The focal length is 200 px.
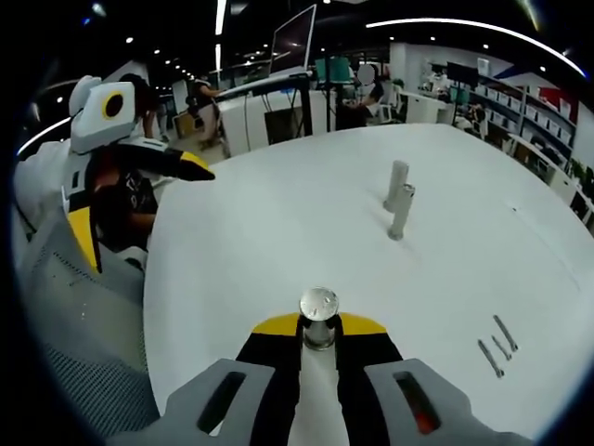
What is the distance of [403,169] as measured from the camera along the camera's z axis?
0.200 meters

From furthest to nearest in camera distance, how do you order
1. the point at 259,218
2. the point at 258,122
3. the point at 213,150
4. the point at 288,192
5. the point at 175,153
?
the point at 213,150 > the point at 258,122 > the point at 288,192 > the point at 259,218 > the point at 175,153

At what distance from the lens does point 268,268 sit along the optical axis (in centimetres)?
18.9

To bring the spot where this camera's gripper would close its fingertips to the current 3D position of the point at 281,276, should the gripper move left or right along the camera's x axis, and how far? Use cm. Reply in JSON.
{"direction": "left", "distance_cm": 3.0}

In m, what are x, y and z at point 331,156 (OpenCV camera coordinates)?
(0.045, -0.141, 0.375)

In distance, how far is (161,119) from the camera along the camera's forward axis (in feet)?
9.478

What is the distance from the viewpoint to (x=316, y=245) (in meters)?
0.207

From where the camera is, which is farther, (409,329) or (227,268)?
(227,268)

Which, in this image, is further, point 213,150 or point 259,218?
point 213,150

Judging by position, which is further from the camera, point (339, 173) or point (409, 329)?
point (339, 173)

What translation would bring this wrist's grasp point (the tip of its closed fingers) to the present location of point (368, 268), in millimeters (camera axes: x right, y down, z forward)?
(52, -22, 54)

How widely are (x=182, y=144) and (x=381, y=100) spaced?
4053 mm

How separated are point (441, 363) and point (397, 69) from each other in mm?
6132

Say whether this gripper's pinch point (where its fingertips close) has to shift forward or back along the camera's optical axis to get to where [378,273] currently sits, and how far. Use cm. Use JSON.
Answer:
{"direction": "forward", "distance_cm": 4.9}

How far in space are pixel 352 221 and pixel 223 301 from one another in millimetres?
165

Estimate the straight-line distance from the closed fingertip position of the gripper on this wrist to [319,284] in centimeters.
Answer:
4.7

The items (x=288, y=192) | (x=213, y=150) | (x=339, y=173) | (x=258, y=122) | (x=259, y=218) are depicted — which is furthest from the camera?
(x=213, y=150)

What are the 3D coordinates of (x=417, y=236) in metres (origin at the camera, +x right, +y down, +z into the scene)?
(0.124, 0.010, 0.203)

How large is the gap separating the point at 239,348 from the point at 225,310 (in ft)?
0.130

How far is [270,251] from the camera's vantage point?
204mm

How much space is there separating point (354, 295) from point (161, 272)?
0.221m

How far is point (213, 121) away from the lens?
8.747 feet

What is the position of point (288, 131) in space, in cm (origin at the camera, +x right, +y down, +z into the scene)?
(-21.8, -99.8, 187.8)

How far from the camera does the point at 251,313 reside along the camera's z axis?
0.501 ft

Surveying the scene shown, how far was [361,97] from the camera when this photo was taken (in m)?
1.900

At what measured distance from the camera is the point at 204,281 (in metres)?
0.178

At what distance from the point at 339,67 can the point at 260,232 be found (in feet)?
5.833
